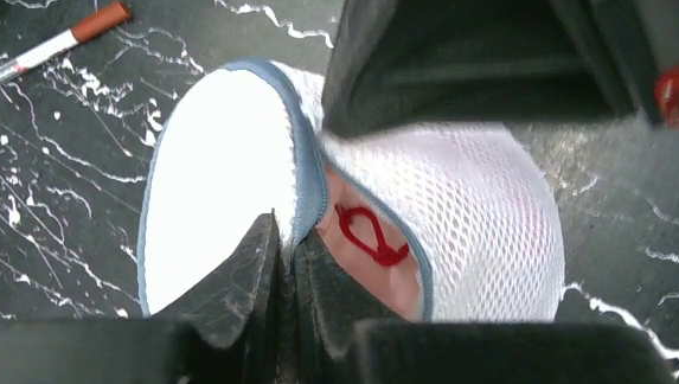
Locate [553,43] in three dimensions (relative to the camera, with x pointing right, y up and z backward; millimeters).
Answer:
(42, 29, -103)

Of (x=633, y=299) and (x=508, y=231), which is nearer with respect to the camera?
(x=508, y=231)

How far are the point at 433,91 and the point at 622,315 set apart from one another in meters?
0.237

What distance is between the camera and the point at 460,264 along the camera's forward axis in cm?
15.9

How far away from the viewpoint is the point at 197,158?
192 mm

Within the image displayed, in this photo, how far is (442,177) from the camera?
0.530 ft

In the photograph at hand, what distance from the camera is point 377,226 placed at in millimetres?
167

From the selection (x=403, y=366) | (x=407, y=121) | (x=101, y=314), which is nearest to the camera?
(x=403, y=366)

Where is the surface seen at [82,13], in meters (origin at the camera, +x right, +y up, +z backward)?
(-0.175, 0.121, -0.328)

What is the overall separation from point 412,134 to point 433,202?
23 millimetres

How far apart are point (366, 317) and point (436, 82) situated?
6.7cm

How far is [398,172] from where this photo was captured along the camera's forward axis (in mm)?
155

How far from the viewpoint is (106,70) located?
330 millimetres

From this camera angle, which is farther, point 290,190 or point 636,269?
point 636,269

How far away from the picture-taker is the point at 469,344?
1.32 inches

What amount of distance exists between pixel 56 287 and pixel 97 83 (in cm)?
14.9

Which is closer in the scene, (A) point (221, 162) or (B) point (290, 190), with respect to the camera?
(B) point (290, 190)

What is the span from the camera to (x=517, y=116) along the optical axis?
12.7cm

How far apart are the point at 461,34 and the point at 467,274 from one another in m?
0.077

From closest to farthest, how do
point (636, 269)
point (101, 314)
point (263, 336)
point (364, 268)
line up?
point (263, 336), point (364, 268), point (636, 269), point (101, 314)

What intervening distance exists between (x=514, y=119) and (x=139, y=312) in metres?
0.301

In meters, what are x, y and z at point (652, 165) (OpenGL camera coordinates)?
(0.169, 0.015, -0.291)

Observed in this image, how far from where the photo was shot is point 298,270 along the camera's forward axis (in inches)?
4.16
